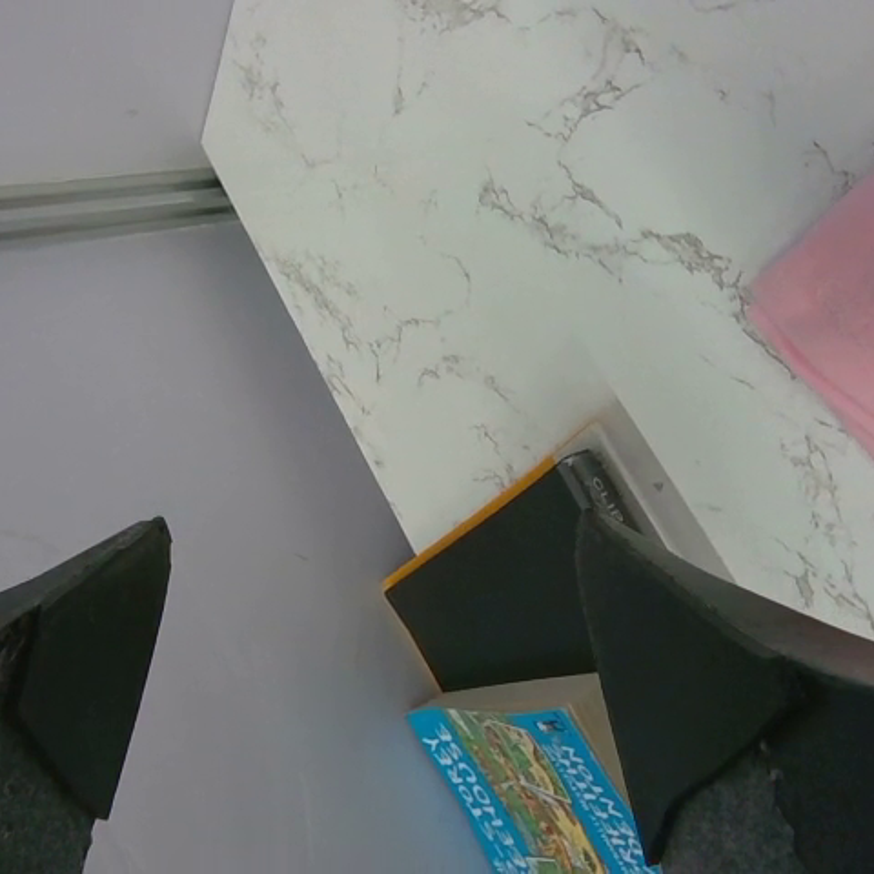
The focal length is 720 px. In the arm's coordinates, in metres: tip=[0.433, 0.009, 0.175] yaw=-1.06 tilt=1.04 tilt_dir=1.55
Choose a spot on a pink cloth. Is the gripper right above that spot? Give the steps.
Pink cloth: pixel (854, 304)
Going straight down, the gripper lands at: (777, 381)
Error right in the picture ≈ 0.017 m
Error up in the picture ≈ 0.029 m
Picture right, in the arm's axes = (cos(yaw), sin(yaw)) = (cos(-1.06), sin(-1.06)) = (0.489, -0.872)
Picture up, in the arm's axes = (-sin(yaw), cos(yaw)) = (0.872, 0.489)
Move = error right × picture right + error up × picture up = 0.017 × (0.489, -0.872) + 0.029 × (0.872, 0.489) = (0.034, -0.001) m
Target = tip + move = (0.433, 0.009) + (0.034, -0.001) = (0.467, 0.008) m
Length of the move = √(0.034² + (-0.001)²) = 0.034 m
Lined up (within 0.02 m)? 0.034 ≥ 0.02, so no
